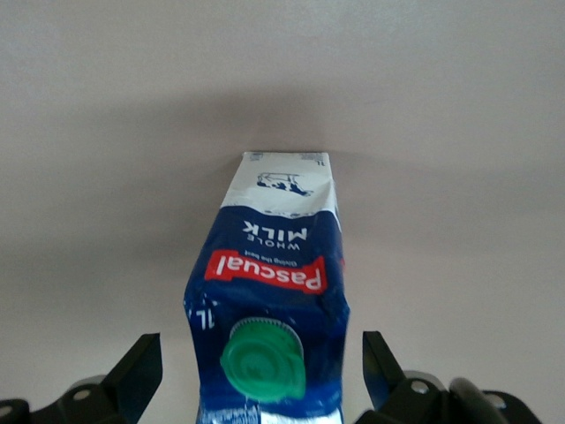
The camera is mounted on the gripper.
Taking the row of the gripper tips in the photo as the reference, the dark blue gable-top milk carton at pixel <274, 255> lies above it.
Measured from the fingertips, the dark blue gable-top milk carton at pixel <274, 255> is 4.0 centimeters away.
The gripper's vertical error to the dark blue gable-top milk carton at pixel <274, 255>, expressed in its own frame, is 3.7 centimeters up.
